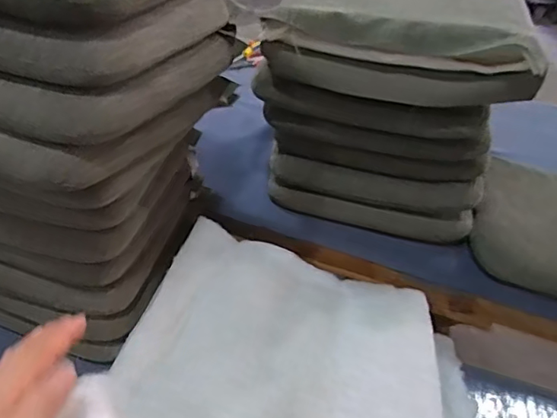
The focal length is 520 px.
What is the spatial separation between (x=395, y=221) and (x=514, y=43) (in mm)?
435

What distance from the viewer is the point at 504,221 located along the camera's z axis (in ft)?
4.379

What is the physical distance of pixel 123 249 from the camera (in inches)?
33.21

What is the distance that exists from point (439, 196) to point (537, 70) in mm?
348

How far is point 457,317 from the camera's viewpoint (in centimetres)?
124.3

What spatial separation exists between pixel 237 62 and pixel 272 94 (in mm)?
810

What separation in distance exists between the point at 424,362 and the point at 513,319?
35.2 cm

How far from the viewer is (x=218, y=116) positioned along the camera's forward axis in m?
1.443

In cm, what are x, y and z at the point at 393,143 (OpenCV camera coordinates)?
(21.7, -12.6, 107.7)

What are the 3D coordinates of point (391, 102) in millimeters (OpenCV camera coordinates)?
(192, -186, 979)

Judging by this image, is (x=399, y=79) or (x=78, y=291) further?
(x=399, y=79)

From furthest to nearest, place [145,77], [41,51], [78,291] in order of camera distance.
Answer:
[78,291] > [145,77] > [41,51]

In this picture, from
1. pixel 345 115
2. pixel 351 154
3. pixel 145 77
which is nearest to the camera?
pixel 145 77

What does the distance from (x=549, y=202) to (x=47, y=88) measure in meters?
1.222

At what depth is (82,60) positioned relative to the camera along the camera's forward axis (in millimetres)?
567

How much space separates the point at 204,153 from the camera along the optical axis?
1.310 meters

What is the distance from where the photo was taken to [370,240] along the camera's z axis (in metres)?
1.208

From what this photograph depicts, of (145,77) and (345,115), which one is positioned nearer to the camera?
(145,77)

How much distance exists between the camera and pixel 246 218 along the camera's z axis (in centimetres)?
118.8

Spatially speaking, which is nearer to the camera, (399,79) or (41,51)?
(41,51)

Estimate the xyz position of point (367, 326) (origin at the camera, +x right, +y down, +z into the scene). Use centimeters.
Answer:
(16.5, 22.5, 102.4)

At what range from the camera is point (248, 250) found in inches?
43.94

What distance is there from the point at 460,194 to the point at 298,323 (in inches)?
17.62
